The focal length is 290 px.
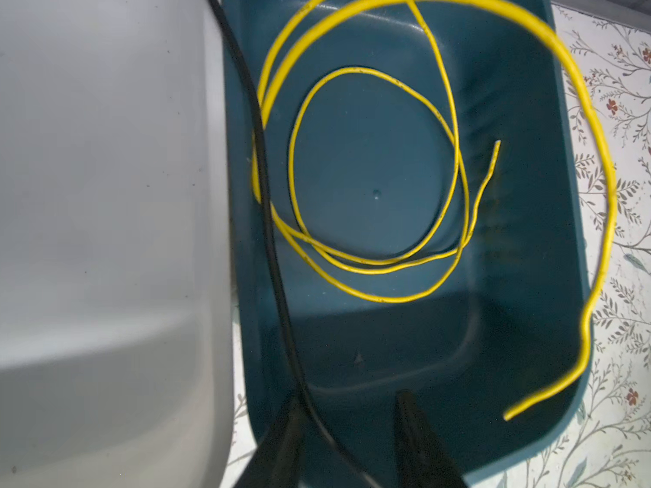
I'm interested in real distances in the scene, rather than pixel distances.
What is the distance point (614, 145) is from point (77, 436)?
428 millimetres

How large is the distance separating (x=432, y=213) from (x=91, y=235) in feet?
0.60

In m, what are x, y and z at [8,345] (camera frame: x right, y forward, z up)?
(-0.130, 0.132, -0.039)

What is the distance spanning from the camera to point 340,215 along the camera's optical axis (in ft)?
0.56

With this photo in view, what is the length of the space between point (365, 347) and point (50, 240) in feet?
0.51

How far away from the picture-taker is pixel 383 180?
180 mm

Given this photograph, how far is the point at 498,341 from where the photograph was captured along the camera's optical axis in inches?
6.88

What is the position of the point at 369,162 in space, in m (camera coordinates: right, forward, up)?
(0.028, 0.177, 0.047)

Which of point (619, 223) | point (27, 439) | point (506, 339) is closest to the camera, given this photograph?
point (27, 439)

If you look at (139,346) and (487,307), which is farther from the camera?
(487,307)

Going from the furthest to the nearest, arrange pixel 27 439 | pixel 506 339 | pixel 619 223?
pixel 619 223, pixel 506 339, pixel 27 439

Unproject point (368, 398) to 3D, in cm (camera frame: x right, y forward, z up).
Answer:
(2.4, 15.9, -7.9)

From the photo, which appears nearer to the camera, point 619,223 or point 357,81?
point 357,81

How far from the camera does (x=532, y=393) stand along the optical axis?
14.1cm

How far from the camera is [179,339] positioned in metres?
0.15

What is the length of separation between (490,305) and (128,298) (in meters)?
0.20

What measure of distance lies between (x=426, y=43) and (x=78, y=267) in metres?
0.23

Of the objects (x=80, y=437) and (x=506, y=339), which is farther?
(x=506, y=339)

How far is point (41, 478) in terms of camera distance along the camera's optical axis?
5.18 inches

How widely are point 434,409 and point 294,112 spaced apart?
0.554 feet

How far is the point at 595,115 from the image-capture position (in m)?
0.23

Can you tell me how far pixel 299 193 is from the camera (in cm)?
16.4

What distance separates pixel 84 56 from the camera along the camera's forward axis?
5.68 inches
